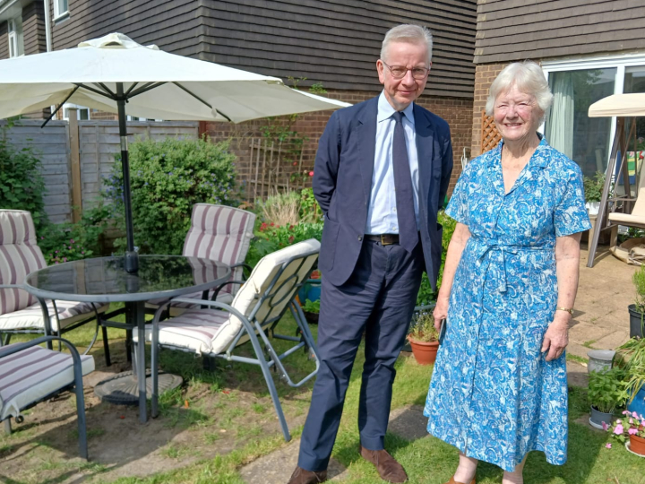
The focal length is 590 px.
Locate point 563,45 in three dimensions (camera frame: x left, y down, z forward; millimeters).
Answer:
(-3529, -2885, 8622)

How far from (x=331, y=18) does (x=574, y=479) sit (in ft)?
31.7

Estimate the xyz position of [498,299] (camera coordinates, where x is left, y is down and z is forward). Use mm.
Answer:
(-699, 230, 2337)

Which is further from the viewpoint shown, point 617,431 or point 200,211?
point 200,211

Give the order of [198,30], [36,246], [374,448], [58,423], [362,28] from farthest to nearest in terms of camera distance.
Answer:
[362,28] > [198,30] > [36,246] > [58,423] > [374,448]

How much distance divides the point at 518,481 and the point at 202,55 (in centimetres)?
812

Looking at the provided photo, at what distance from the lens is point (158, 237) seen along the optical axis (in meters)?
6.81

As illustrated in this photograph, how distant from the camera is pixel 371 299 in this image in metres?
2.56

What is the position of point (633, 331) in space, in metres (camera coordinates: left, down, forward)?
(-1.87, 0.54, 3.53)

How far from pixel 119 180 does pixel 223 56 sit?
3444 millimetres

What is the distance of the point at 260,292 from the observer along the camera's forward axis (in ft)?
10.9

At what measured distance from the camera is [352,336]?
2583 mm

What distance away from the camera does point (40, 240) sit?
646 centimetres

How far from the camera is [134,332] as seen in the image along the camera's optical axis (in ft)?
11.7

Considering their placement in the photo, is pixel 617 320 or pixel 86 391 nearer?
pixel 86 391

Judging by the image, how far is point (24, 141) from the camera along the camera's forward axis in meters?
6.87

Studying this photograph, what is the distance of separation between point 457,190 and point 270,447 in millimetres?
1662

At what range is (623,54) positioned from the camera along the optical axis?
26.6 feet

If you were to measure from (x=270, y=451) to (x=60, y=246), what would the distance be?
459cm

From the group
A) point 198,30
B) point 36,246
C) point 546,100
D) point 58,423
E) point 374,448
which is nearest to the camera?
point 546,100

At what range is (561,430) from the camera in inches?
94.1

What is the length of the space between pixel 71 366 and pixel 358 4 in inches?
391

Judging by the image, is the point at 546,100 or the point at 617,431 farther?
the point at 617,431
